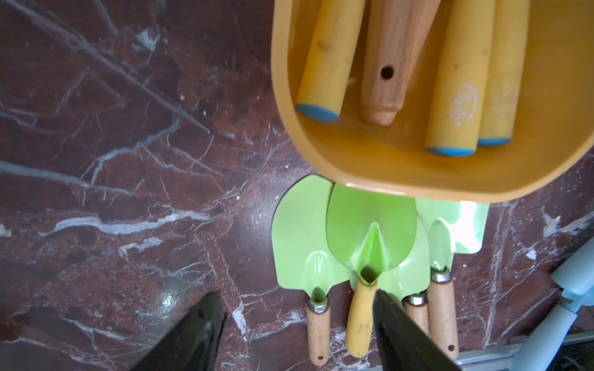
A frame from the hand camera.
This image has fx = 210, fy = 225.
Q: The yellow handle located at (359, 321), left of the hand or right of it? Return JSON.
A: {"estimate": "right"}
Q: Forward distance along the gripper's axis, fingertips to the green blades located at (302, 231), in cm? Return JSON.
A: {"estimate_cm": 7.6}
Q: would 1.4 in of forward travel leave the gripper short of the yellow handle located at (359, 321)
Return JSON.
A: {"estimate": true}
